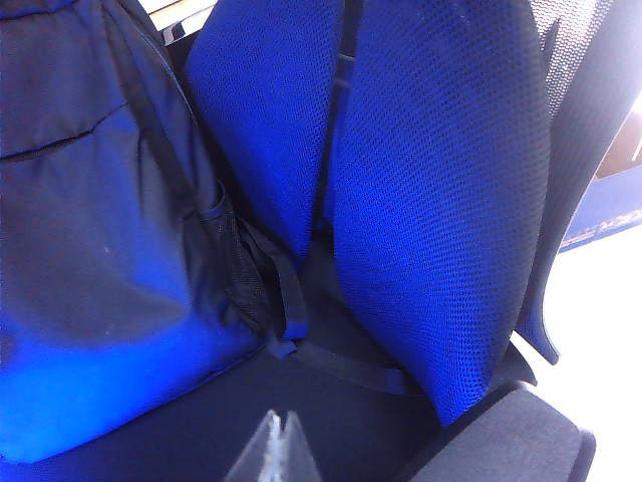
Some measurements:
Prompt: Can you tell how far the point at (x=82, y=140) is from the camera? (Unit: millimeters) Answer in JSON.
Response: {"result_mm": 426}

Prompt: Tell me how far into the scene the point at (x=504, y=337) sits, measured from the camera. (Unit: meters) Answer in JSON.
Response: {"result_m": 0.316}

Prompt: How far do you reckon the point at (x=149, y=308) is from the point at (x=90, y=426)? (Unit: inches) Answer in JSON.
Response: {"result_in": 5.2}

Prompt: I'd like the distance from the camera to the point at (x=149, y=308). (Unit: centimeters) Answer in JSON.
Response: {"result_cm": 42.6}

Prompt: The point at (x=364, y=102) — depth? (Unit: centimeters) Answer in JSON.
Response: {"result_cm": 32.9}

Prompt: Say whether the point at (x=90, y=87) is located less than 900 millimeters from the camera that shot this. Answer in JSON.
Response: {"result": true}

